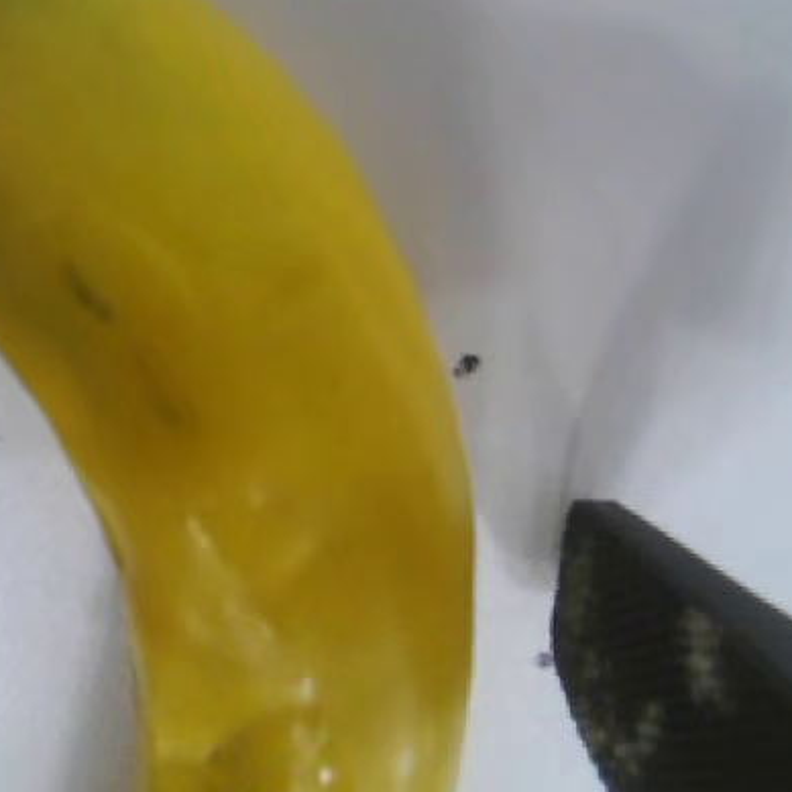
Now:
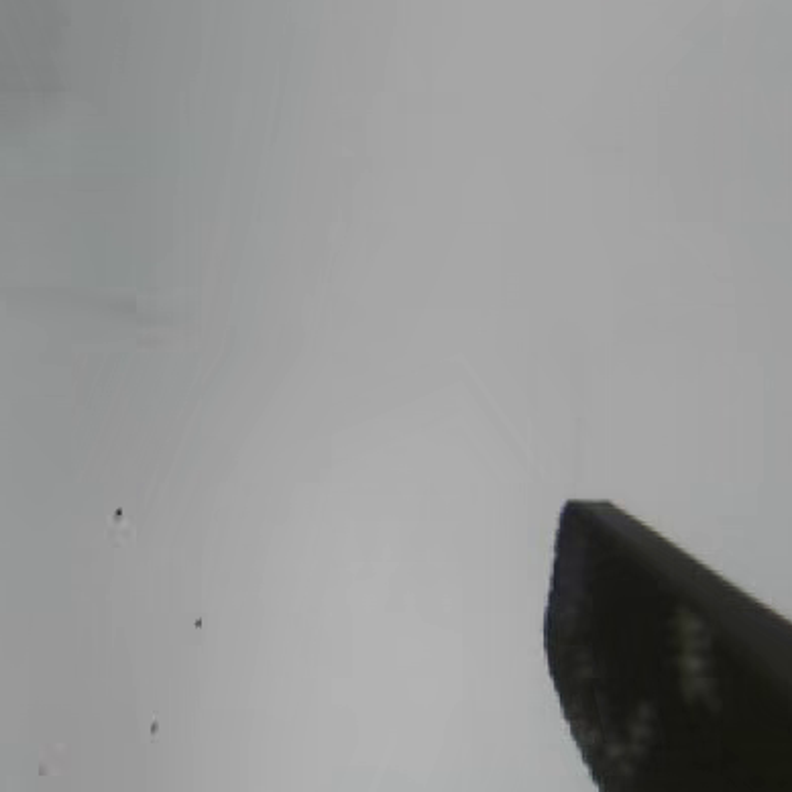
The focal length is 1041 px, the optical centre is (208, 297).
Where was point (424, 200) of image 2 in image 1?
out of view
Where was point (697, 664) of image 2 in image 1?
on the gripper
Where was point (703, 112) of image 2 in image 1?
out of view
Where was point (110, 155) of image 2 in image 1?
out of view
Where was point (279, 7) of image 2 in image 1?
out of view
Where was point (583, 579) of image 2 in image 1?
on the gripper
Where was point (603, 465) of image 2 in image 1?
out of view
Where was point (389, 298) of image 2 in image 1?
out of view
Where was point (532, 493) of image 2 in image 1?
out of view
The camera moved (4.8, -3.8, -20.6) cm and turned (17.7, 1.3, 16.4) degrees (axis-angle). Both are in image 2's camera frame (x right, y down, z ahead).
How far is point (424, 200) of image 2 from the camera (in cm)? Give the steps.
Match in image 1: out of view, so can't triangulate
Estimated depth: about 34.2 cm
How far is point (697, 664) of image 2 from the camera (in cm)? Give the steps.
Match in image 1: it moves with the camera, so can't triangulate
Estimated depth: about 9.2 cm
